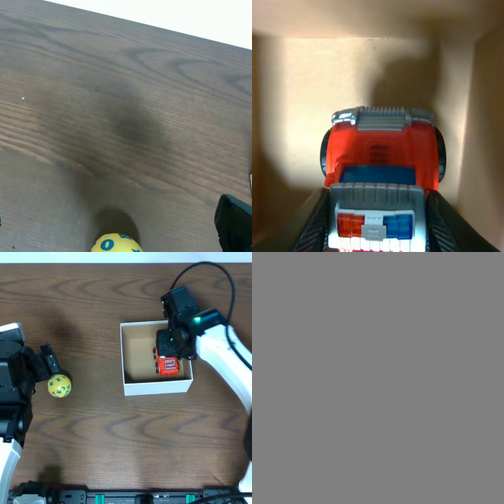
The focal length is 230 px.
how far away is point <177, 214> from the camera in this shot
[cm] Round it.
32
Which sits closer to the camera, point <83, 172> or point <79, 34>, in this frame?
point <83, 172>
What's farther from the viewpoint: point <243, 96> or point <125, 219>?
point <243, 96>
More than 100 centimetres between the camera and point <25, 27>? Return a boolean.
false
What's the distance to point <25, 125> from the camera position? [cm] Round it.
34
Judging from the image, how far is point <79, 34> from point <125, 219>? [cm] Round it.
35
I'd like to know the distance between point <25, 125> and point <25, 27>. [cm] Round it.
22
